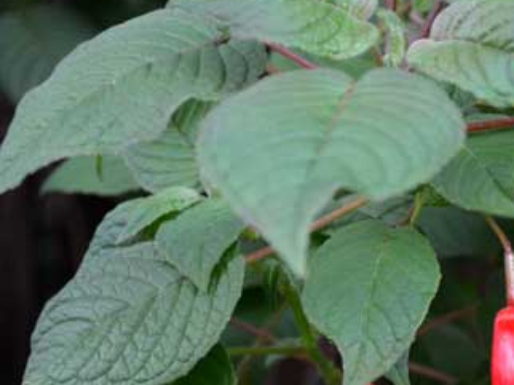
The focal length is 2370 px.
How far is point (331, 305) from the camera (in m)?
0.605
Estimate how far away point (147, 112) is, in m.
0.611
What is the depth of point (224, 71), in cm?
63.0
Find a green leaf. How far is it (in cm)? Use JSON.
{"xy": [323, 146], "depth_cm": 53.2}
